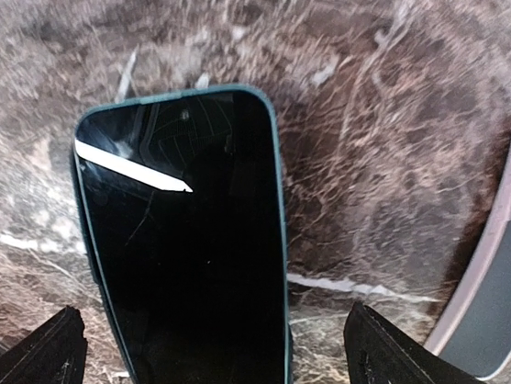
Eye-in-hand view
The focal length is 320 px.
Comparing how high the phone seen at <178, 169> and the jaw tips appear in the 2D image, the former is higher.
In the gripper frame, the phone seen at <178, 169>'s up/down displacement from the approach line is 4.3 cm up.
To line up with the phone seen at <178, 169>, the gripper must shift left.
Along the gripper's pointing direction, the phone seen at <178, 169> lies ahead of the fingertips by 3.0 cm.
